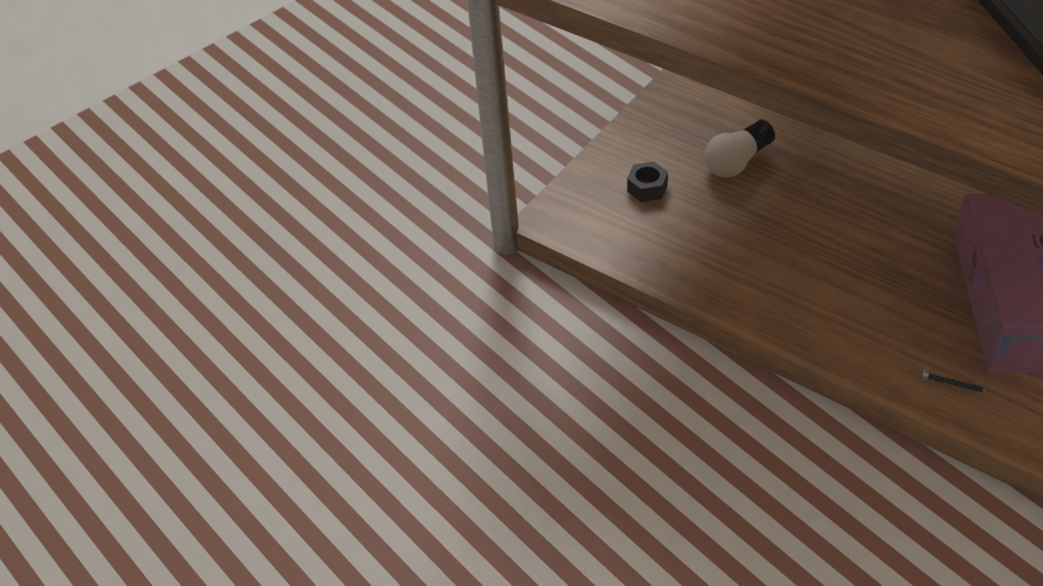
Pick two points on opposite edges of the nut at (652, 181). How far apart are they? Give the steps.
Actual size ~ 1.8 cm
Edges: (627, 181), (667, 181)
Size in the image = 667 - 627 = 40 px
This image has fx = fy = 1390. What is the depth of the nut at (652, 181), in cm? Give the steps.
Depth = focal length * actual size / size in the image = 1390 * 1.8 / 40 = 62.5 cm
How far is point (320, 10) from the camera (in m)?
0.746
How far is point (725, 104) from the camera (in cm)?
65.4
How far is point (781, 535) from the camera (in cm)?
50.9
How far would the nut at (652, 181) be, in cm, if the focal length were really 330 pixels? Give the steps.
Depth = focal length * actual size / size in the image = 330 * 1.8 / 40 = 14.8 cm
